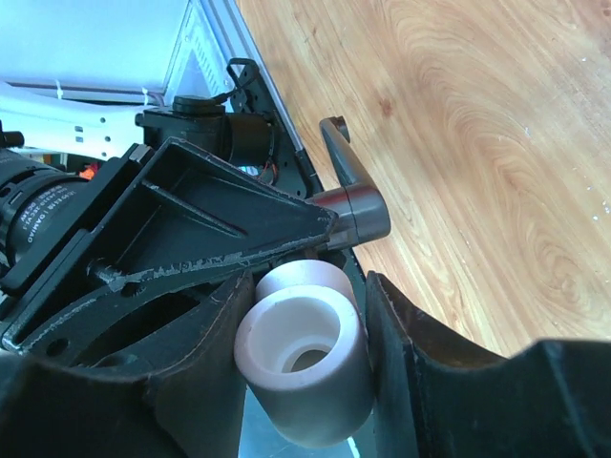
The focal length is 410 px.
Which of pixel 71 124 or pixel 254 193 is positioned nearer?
pixel 254 193

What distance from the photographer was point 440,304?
1.114ft

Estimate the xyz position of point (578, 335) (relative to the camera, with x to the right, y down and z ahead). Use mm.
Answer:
(174, 68, 257)

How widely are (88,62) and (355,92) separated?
0.502 metres

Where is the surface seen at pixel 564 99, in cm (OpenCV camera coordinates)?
(15.9, -7.9, 24.6)

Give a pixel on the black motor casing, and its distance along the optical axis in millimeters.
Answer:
[25, 201], 189 millimeters

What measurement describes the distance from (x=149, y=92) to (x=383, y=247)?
1.878 feet

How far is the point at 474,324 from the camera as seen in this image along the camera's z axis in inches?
12.46

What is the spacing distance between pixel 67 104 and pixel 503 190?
16.15 inches

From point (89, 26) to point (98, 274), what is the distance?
60.3 centimetres

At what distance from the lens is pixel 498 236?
291 millimetres

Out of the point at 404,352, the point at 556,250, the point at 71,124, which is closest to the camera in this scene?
the point at 404,352

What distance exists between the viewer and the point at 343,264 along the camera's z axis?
0.185 m

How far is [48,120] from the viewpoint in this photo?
0.404 metres

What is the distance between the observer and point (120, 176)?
0.576 ft

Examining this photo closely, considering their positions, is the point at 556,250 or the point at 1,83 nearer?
the point at 556,250

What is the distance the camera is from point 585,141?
240 millimetres

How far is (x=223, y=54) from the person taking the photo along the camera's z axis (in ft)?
1.889
